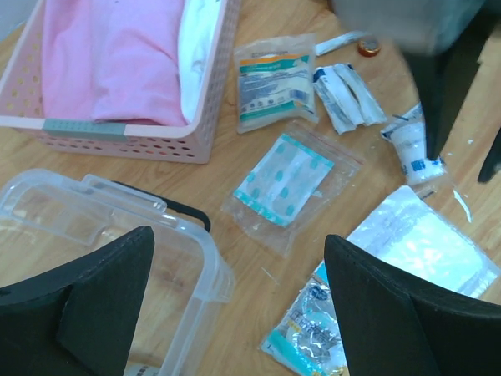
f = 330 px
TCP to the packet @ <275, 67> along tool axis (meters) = 0.269
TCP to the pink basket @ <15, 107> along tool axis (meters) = 0.195
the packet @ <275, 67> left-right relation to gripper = right
